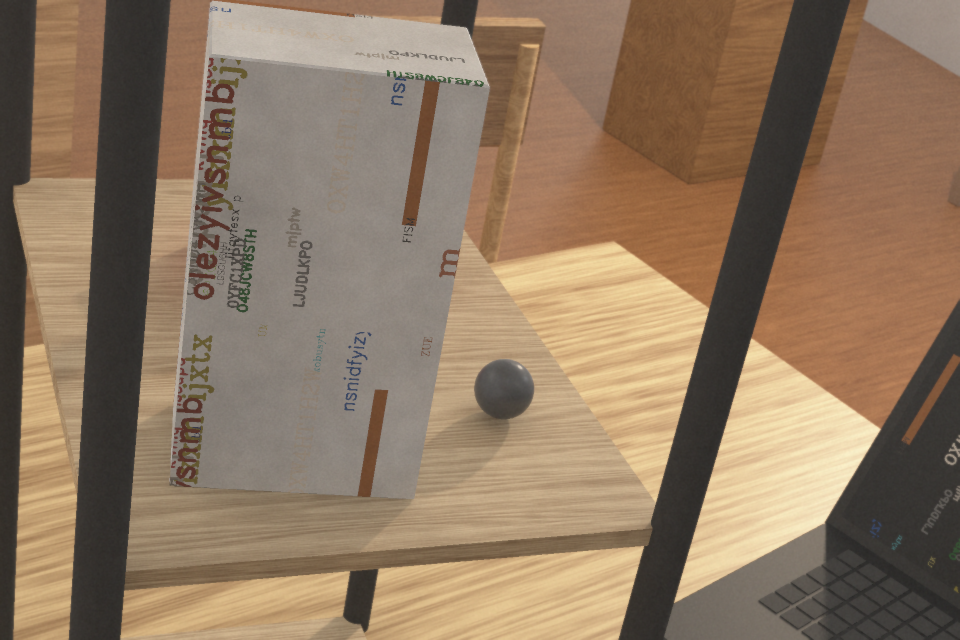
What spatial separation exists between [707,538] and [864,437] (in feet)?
0.788

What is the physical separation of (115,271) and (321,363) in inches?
4.53

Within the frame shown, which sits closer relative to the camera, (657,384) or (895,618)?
(895,618)

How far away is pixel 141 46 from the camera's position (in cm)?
44.4

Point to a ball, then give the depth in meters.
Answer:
(504,389), 0.659 meters

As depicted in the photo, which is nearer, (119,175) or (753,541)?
(119,175)

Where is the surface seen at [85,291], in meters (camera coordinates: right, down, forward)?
(-0.177, -0.013, 0.709)

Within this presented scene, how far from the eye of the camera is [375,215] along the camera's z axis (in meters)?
0.549

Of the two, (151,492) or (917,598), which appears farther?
(917,598)

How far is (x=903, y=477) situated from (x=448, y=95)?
752mm

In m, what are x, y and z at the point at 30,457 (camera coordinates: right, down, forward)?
(-0.320, 0.098, 1.126)

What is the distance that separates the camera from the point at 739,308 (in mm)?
569

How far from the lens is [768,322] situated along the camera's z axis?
3336mm

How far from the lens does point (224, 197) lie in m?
0.537

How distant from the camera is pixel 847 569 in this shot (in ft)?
3.786

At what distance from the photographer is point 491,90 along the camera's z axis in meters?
2.105

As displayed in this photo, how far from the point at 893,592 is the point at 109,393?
2.564ft

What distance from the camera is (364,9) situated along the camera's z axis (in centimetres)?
466.0
